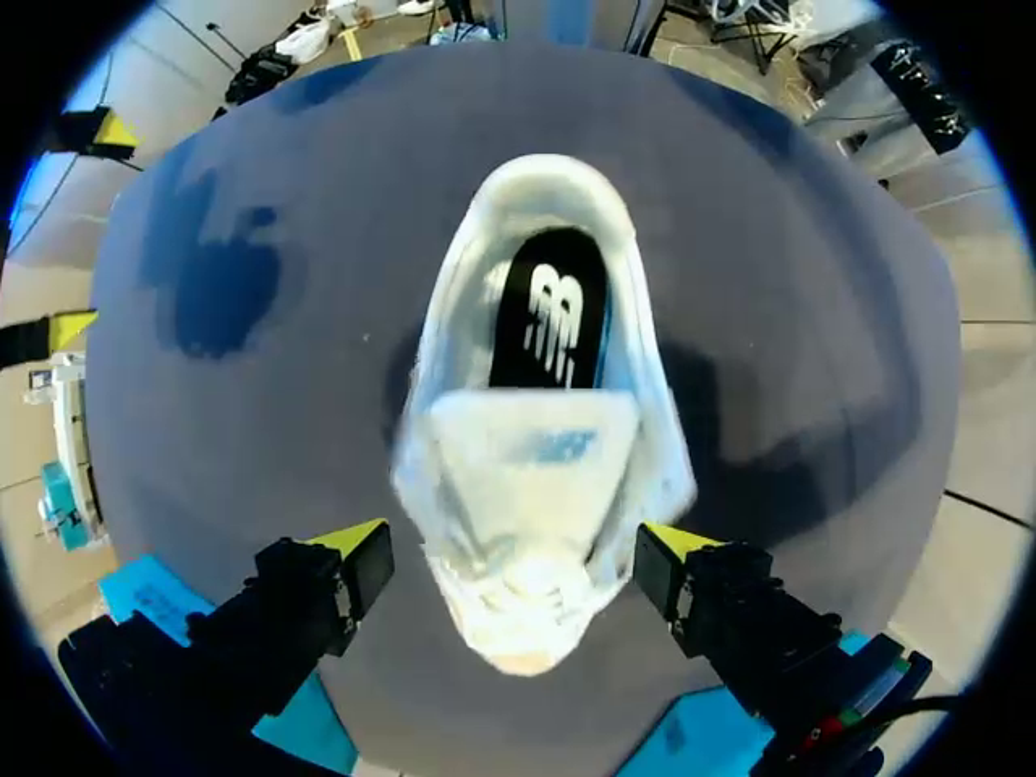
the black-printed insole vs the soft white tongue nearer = The soft white tongue.
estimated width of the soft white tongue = 6 cm.
